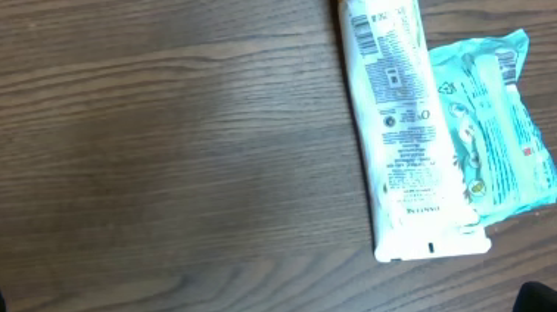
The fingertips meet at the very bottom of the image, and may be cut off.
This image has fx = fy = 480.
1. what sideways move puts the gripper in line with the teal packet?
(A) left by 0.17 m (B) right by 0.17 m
(B)
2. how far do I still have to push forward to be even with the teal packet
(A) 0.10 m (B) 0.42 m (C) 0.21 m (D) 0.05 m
(C)
